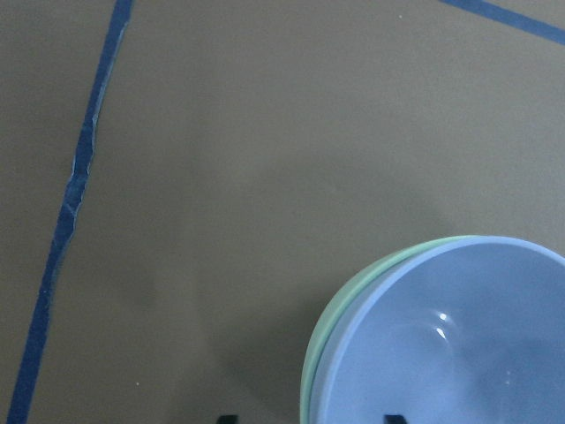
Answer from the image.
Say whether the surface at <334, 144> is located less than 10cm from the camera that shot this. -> Nope
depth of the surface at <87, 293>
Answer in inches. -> 8.7in, roughly.
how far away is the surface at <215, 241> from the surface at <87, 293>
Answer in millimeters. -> Around 73mm, point to point.
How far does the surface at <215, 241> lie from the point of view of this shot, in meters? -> Around 0.231m.
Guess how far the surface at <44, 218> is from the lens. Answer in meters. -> I'd estimate 0.219m.
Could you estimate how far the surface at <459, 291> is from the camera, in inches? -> Depth: 8.4in.
